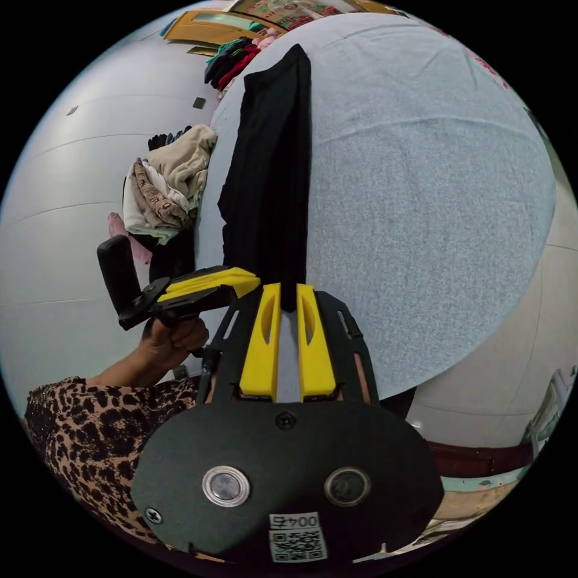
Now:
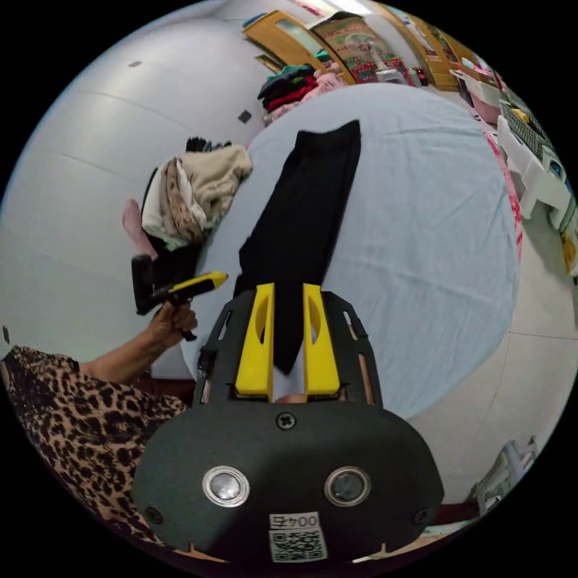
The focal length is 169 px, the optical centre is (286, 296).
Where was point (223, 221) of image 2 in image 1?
[204, 194]
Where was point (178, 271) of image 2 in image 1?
[176, 260]
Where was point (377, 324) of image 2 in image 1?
[402, 187]
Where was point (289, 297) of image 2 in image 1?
[275, 214]
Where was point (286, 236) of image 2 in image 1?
[257, 160]
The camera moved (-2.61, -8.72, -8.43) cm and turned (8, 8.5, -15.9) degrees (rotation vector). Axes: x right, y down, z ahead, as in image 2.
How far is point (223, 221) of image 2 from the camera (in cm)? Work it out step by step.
In image 1: (204, 194)
Lens distortion: too large to triangulate
Estimated depth ~ 63.4 cm
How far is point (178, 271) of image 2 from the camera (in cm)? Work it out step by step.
In image 1: (176, 260)
Lens distortion: too large to triangulate
Estimated depth ~ 65.9 cm
